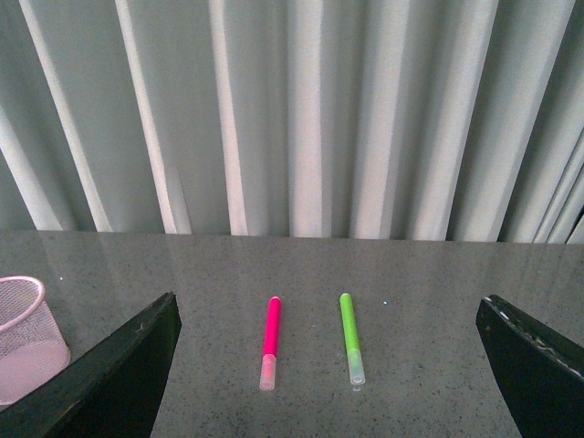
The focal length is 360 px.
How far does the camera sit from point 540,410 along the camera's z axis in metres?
0.077

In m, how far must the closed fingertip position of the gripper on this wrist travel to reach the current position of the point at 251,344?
0.364

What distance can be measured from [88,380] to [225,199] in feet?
2.024

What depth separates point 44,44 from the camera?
493 mm

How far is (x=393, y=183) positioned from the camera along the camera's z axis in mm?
609

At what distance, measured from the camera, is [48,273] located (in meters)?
0.572

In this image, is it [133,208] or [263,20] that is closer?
[263,20]

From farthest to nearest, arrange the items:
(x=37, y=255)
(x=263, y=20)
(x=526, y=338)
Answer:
1. (x=37, y=255)
2. (x=263, y=20)
3. (x=526, y=338)

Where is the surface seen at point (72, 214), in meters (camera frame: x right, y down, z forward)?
(-0.428, -0.017, 0.701)

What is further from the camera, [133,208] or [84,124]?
[133,208]

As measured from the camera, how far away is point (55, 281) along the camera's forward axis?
0.553 m

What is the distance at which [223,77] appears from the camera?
0.519 metres

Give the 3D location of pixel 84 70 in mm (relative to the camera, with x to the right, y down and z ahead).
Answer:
(-309, -227, 535)

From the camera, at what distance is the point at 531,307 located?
0.494m

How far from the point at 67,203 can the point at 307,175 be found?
0.460 m

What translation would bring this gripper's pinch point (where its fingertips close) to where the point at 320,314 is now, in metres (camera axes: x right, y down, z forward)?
(0.030, 0.098, 0.382)

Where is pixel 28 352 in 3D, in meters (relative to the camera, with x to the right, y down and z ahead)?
(-0.257, 0.126, 0.350)

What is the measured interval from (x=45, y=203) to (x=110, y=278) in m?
0.227

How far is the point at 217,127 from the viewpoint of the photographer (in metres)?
0.602

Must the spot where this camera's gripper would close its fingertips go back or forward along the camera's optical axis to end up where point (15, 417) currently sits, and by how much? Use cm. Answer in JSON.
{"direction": "back", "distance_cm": 4.2}

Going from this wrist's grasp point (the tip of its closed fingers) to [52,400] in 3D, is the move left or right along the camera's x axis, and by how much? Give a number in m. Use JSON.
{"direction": "left", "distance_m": 0.049}

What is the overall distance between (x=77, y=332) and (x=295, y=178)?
0.388m

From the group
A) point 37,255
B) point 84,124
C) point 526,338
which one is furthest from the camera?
point 37,255

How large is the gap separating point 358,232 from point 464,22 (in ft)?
1.175

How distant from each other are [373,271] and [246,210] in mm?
241

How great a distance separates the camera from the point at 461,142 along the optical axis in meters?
0.549

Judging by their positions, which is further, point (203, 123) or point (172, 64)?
point (203, 123)
